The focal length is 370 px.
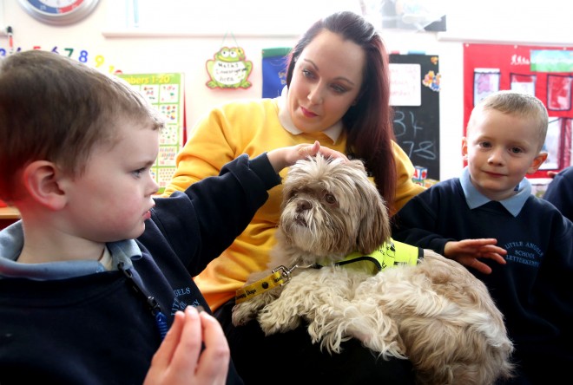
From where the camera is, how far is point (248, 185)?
1.29 m

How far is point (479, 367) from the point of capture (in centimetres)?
112

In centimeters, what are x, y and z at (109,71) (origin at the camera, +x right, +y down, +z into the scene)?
(-123, -85, 262)

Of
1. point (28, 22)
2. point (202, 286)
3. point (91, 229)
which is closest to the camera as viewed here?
point (91, 229)

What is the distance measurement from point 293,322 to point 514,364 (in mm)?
892

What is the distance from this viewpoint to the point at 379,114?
5.65 ft

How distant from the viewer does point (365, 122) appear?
1731 mm

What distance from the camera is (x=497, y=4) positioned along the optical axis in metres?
2.94

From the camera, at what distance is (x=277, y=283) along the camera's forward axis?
1.29 meters

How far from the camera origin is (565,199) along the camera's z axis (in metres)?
2.01

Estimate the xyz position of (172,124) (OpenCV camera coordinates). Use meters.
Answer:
(-0.80, -0.48, 2.63)

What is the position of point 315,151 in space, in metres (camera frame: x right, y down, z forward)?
(0.11, -0.15, 1.39)

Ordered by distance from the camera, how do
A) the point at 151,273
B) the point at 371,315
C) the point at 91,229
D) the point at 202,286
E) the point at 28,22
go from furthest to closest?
the point at 28,22
the point at 202,286
the point at 371,315
the point at 151,273
the point at 91,229

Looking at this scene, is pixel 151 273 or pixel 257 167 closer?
pixel 151 273

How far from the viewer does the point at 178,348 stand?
60 cm

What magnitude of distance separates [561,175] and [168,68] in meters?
2.56

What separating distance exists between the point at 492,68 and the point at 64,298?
9.99 ft

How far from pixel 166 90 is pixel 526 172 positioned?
2224mm

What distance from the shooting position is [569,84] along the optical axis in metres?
2.82

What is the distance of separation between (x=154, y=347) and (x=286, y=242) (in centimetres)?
66

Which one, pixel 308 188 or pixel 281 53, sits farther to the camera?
pixel 281 53

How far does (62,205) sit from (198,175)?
0.82 metres

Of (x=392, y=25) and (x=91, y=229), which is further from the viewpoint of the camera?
(x=392, y=25)
